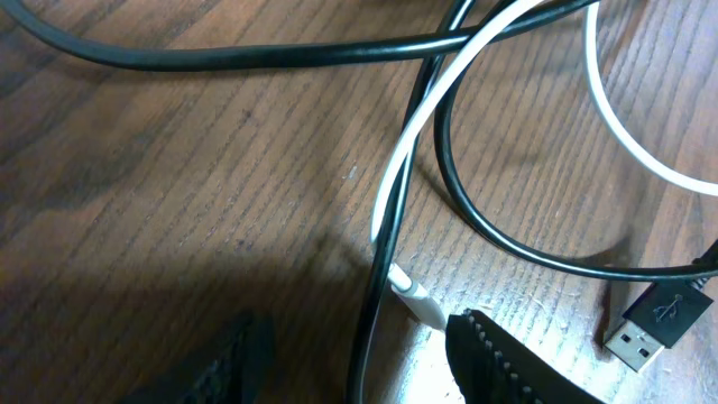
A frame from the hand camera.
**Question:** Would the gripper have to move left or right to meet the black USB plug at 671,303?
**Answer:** Should be right.

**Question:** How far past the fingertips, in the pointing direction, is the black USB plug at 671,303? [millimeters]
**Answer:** 19 mm more.

